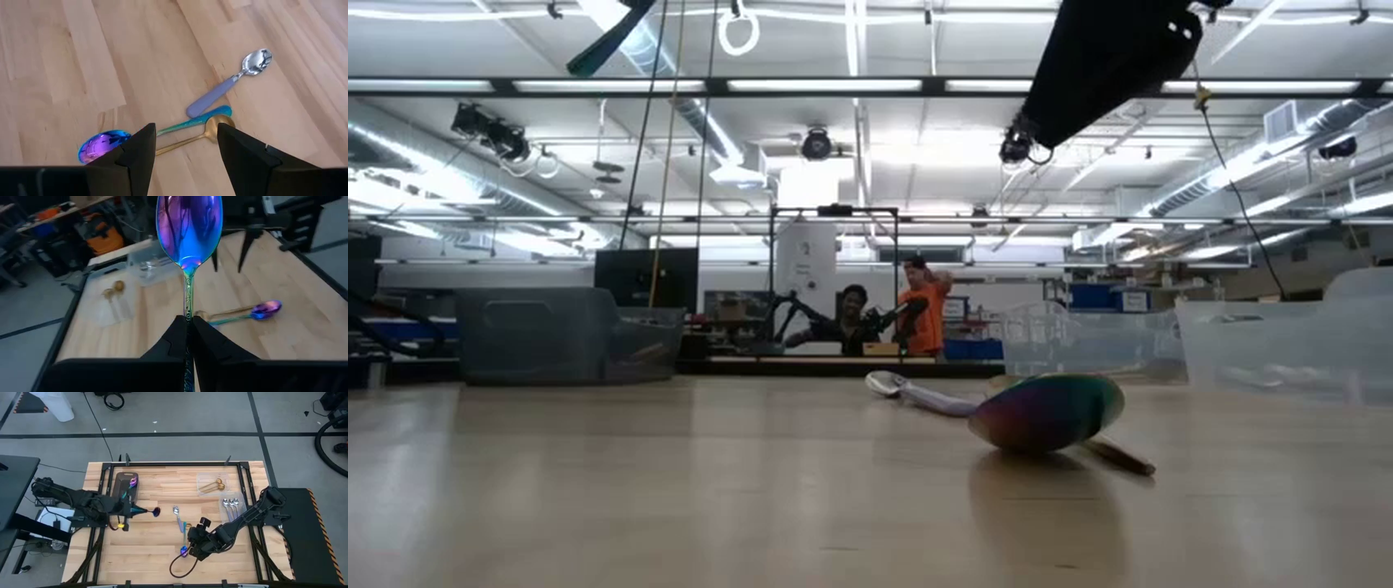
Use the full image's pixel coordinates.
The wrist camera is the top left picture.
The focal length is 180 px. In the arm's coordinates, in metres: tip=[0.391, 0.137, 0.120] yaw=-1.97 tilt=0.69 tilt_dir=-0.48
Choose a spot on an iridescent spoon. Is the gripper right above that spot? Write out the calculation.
Iridescent spoon: pixel (103, 146)
Spot straight below the gripper: (174, 145)
Error right in the picture ≈ -0.083 m
Error up in the picture ≈ -0.005 m
Picture right, in the arm's axes = (cos(yaw), sin(yaw)) = (cos(-1.97), sin(-1.97)) = (-0.389, -0.921)
Picture up, in the arm's axes = (-sin(yaw), cos(yaw)) = (0.921, -0.389)
Move = error right × picture right + error up × picture up = -0.083 × (-0.389, -0.921) + (-0.005) × (0.921, -0.389) = (0.028, 0.078) m
Goal = tip + move = (0.391, 0.137) + (0.028, 0.078) = (0.419, 0.215) m
Distance to move = √(0.028² + 0.078²) = 0.083 m
Lined up (within 0.02 m)? 0.083 ≥ 0.02, so no
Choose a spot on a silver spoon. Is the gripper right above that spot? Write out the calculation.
Silver spoon: pixel (255, 61)
Spot straight below the gripper: (174, 145)
Error right in the picture ≈ 0.123 m
Error up in the picture ≈ 0.122 m
Picture right, in the arm's axes = (cos(yaw), sin(yaw)) = (cos(-1.97), sin(-1.97)) = (-0.389, -0.921)
Picture up, in the arm's axes = (-sin(yaw), cos(yaw)) = (0.921, -0.389)
Move = error right × picture right + error up × picture up = 0.123 × (-0.389, -0.921) + 0.122 × (0.921, -0.389) = (0.065, -0.161) m
Goal = tip + move = (0.391, 0.137) + (0.065, -0.161) = (0.456, -0.024) m
Distance to move = √(0.065² + (-0.161)²) = 0.174 m
Lined up (within 0.02 m)? 0.174 ≥ 0.02, so no
